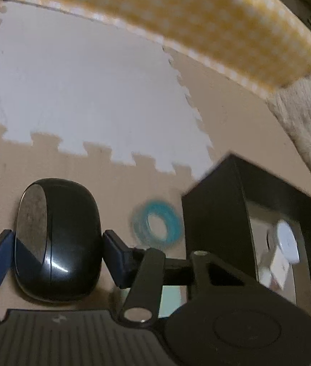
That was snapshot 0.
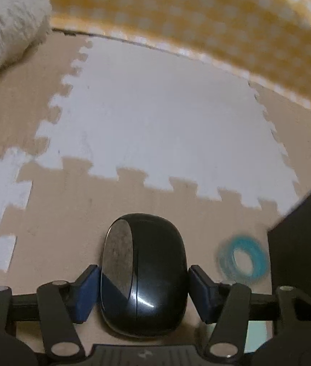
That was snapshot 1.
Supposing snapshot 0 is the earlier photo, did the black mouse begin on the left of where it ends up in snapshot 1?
yes
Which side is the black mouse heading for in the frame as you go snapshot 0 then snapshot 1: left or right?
right
